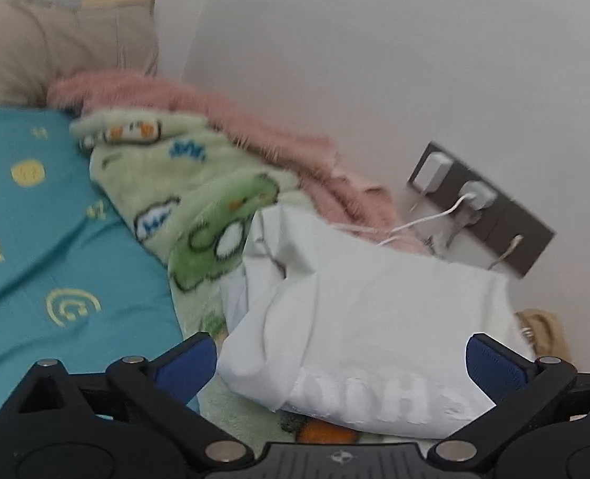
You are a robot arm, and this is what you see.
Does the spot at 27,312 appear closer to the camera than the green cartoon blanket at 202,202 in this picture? yep
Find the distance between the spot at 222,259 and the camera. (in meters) 0.503 m
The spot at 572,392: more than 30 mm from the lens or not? yep
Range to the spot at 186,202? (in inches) 23.0 in
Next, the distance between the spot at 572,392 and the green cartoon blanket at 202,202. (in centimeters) 54.2 cm
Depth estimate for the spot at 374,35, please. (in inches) 27.6 in
